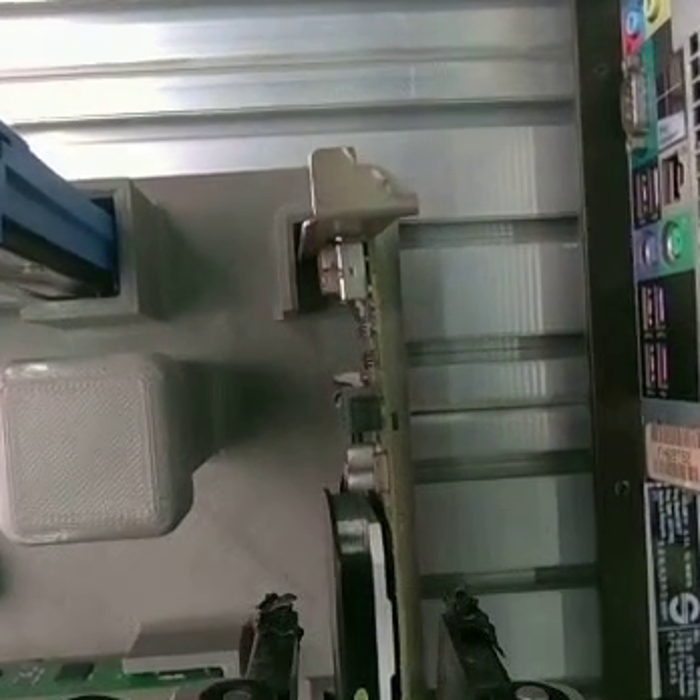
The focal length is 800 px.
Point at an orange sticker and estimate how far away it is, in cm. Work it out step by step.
Position in the image: (672, 449)
Edges: (676, 427), (676, 485)
Span in the image = 485 − 427 = 58 px
Actual span ≈ 1.7 cm
Distance = focal length × actual span ÷ span in the image = 800 × 1.7 ÷ 58 = 23.4 cm
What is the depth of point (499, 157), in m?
0.266
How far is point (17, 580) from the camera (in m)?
0.258
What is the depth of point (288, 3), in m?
0.263
